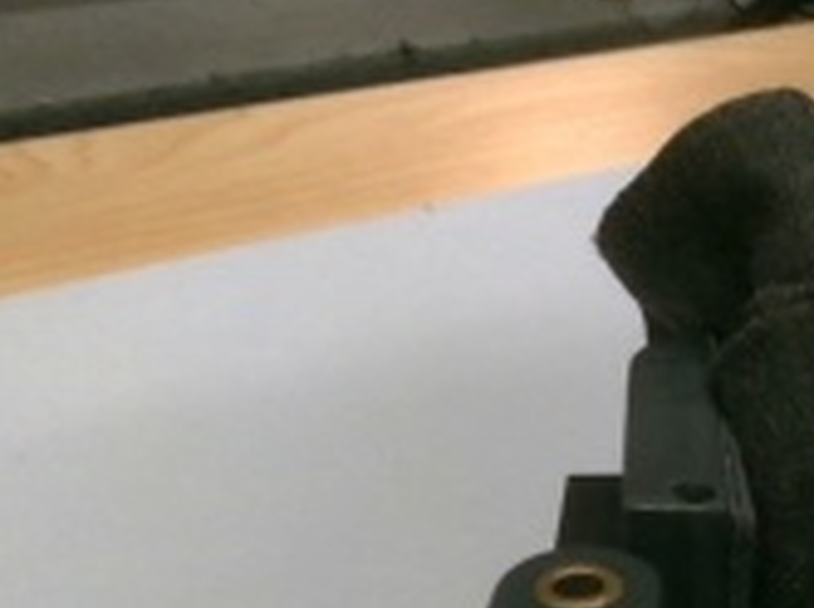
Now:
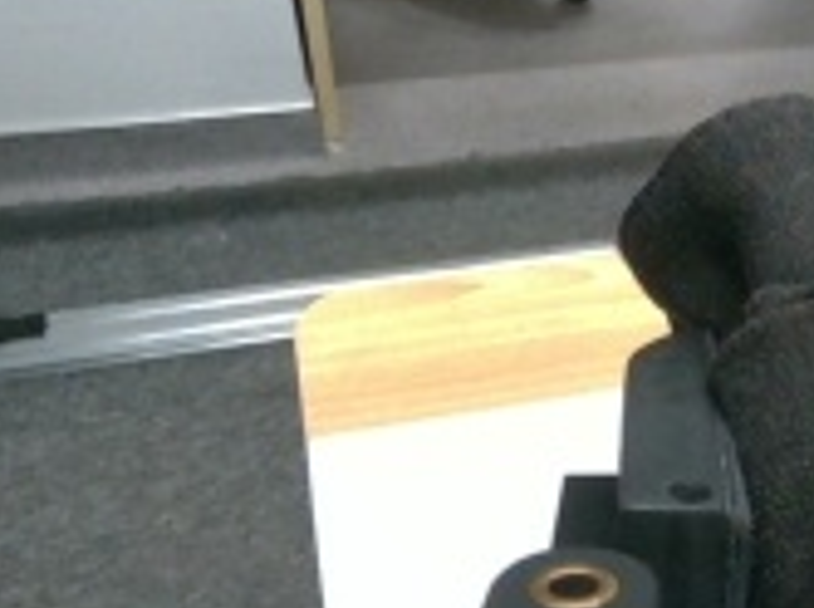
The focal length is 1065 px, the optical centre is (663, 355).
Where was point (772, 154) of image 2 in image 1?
moved
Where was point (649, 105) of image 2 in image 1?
[158, 50]
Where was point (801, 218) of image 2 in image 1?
moved
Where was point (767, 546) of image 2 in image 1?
on the gripper
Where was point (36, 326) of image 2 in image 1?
out of view
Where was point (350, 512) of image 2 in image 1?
out of view
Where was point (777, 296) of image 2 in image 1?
on the gripper
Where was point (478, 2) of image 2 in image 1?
out of view
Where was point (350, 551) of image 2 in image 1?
out of view
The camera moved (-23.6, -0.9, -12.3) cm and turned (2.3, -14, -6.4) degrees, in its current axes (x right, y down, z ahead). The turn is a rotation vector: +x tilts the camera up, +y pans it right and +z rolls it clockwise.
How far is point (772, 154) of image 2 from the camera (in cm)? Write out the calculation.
Same point in image 1: it moved, so can't triangulate
Depth by eye ~ 11.0 cm
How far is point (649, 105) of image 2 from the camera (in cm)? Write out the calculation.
Same point in image 1: (158, 50)
Lens distortion: small
Corrected for the turn = (158, 50) rotated by (-2.3, 14, 6.4) degrees = (483, 81)
Parallax in x = 483 - 649 = -166 px
Pixels from centre = 483 - 663 = -180 px
Depth = (focal length * move right - pixels from centre * move ahead) / parallax = (1065 * (-23.6) - (-180) * (-12.3)) / (-166) = (-25134 - 2214) / (-166) = -27348 / (-166) = 164.7 cm
